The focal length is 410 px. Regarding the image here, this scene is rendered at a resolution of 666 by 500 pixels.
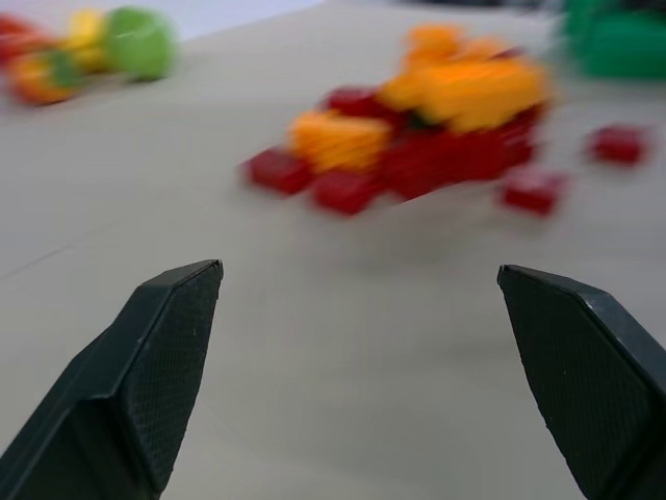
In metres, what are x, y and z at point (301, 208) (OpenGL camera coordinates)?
(-0.020, 0.027, -0.259)

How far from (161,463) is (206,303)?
0.109ft

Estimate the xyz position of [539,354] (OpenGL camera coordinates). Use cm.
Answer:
(4.2, -2.1, -8.2)

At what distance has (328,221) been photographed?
24.7cm

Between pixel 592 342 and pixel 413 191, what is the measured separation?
0.645ft

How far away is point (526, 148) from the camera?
27.0 cm

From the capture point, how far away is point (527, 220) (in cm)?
23.3

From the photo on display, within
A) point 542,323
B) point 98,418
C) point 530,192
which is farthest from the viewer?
point 530,192

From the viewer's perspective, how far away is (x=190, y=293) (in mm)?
81

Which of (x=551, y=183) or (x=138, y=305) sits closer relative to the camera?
(x=138, y=305)

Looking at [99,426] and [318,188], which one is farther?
[318,188]

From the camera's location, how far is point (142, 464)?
0.205 feet

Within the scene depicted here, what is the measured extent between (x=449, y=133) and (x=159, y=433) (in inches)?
9.33

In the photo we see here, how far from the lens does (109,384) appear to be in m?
0.056

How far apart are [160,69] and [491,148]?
0.406m

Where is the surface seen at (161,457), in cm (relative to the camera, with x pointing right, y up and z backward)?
(-2.8, -3.4, -6.7)

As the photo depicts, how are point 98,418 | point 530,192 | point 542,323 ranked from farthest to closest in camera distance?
point 530,192
point 542,323
point 98,418

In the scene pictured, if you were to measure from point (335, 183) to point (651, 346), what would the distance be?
0.205 m

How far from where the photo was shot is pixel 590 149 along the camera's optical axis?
29.0cm

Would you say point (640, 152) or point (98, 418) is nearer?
point (98, 418)

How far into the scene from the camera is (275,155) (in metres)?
0.286

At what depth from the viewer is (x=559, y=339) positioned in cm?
7.6
